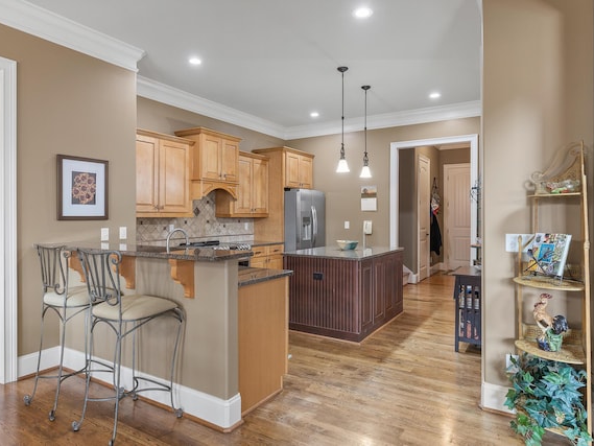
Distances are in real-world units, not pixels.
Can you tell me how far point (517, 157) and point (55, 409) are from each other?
3363 millimetres

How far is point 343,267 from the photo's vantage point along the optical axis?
3.91 metres

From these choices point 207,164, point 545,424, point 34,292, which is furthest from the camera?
point 207,164

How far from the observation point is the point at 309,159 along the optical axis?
22.3 feet

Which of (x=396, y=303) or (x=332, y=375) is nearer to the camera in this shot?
(x=332, y=375)

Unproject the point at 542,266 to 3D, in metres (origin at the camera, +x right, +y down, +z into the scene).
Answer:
(1.41, 0.25, 2.23)

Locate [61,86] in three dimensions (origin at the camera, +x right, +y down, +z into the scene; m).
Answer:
(-1.97, -1.14, 3.20)

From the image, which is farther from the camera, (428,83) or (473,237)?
(473,237)

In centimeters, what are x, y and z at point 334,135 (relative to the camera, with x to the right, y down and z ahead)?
(65, -152, 671)

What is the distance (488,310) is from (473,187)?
10.1 feet

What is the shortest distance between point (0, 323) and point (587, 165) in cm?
411

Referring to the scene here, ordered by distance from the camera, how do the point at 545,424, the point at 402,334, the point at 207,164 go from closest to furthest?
the point at 545,424, the point at 402,334, the point at 207,164

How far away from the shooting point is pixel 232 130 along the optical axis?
19.7 ft

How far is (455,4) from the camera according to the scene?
294 centimetres

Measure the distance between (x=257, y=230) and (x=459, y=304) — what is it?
3574 mm

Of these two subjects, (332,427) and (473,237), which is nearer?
(332,427)

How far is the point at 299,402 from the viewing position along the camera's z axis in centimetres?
263

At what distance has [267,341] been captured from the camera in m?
2.68

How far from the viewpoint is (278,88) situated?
16.0 feet

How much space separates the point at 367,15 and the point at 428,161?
568 cm

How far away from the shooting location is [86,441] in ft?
7.03

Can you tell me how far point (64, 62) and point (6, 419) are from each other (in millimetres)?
2715

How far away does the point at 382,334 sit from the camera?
4171 mm
